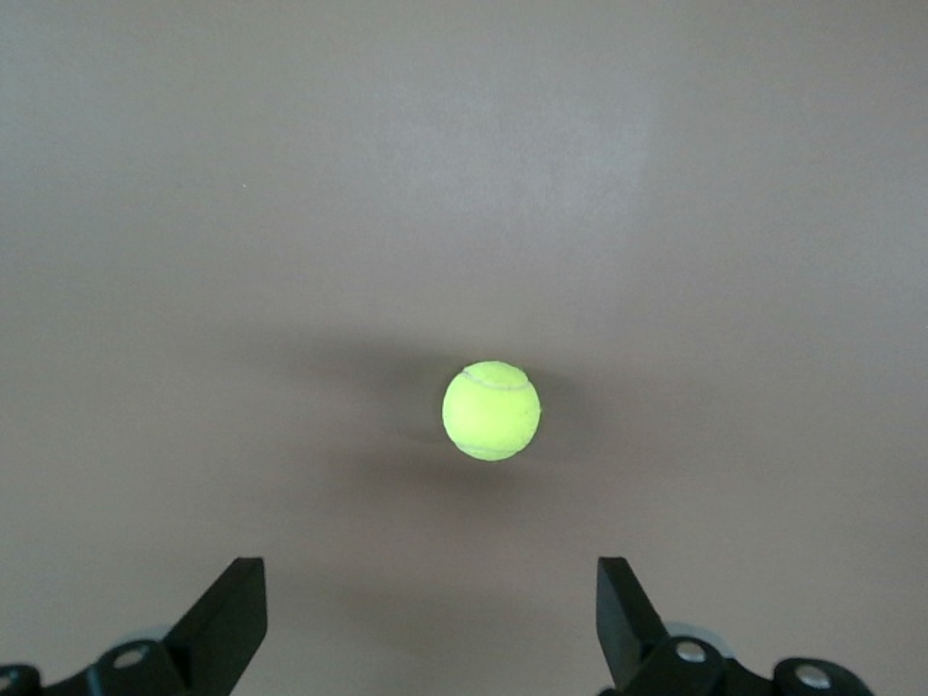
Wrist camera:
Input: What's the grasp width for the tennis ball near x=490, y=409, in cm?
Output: I'd put it at 6.4 centimetres.
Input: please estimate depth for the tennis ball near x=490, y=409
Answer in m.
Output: Maybe 0.359 metres.
